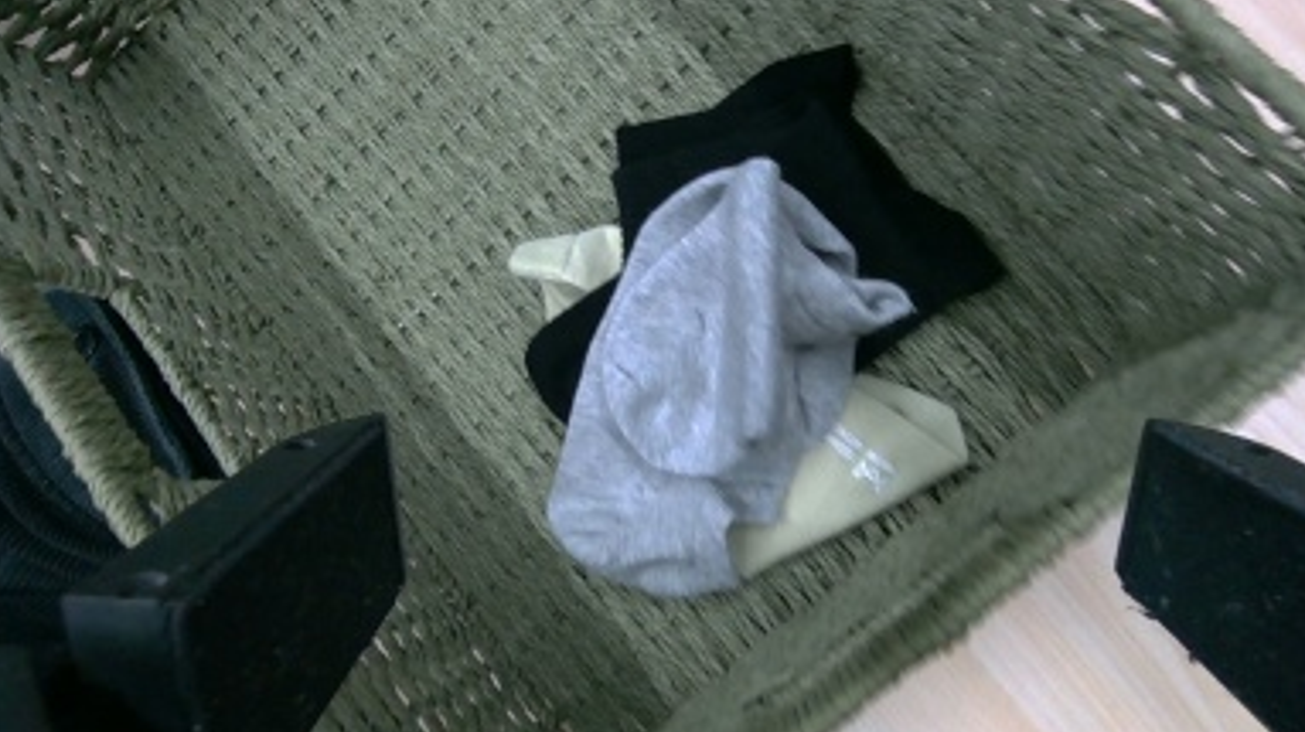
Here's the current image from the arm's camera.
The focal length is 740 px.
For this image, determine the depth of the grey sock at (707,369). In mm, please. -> 232 mm
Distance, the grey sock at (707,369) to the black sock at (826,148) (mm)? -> 83 mm
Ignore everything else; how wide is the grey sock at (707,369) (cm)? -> 8.0 cm
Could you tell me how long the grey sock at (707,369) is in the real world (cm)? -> 13.7 cm
